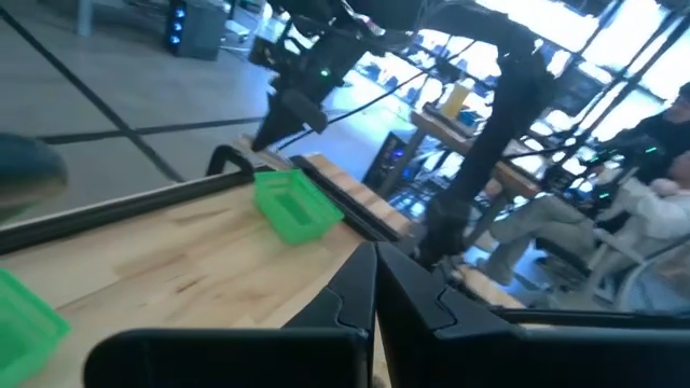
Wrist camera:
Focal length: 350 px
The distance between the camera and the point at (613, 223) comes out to 1.8 m.
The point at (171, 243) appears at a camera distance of 0.5 m.
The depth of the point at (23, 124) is 1.8 m.
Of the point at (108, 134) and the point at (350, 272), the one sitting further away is the point at (108, 134).
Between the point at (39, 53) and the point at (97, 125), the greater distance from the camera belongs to the point at (39, 53).
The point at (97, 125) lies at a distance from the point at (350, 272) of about 2.5 m.
